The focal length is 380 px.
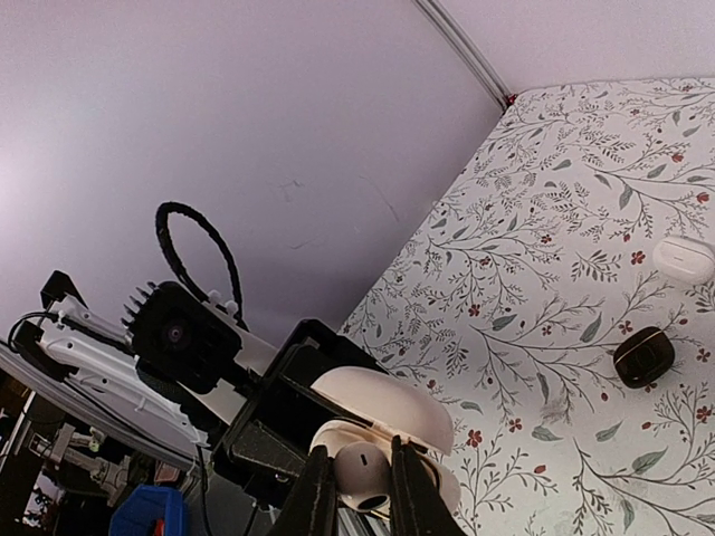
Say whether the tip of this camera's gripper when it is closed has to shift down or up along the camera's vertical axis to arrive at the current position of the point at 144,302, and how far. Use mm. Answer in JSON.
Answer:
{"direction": "up", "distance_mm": 36}

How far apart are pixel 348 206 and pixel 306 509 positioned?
0.645 meters

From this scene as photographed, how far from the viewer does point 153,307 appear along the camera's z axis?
14.3cm

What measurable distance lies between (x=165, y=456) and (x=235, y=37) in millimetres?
807

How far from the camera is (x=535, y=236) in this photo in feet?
1.469

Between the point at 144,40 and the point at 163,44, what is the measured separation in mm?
34

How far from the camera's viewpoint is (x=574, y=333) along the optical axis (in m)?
0.332

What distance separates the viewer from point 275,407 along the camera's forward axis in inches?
6.88

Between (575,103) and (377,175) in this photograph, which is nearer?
(575,103)

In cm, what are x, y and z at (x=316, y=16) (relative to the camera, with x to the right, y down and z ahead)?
(-7.5, -44.2, 57.3)

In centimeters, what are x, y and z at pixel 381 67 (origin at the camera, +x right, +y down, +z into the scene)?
(4.2, -36.9, 64.4)

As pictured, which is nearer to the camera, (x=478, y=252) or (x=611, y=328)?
(x=611, y=328)

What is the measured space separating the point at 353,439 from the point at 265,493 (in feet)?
0.317

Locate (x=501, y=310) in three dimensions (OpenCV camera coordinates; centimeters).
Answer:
(16.6, 5.3, 42.2)

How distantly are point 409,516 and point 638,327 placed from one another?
33.1cm

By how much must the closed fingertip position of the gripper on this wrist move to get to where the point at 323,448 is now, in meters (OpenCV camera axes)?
(-0.010, -0.007, -0.006)

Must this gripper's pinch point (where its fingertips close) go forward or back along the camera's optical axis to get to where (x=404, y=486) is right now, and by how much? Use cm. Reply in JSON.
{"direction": "back", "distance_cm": 2.3}

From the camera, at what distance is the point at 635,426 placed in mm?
235

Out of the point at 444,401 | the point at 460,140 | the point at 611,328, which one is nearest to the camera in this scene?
the point at 611,328

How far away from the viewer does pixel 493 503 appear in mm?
286

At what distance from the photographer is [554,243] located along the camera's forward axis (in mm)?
417

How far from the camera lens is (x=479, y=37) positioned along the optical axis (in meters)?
0.635

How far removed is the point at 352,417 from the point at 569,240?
38.2 centimetres

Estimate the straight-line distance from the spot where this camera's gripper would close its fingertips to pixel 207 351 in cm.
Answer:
9.8

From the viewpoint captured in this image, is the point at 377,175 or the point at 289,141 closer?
the point at 289,141

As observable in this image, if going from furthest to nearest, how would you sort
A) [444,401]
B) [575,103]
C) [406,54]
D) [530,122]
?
[406,54] > [530,122] > [575,103] > [444,401]

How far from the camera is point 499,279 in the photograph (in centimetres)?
45.3
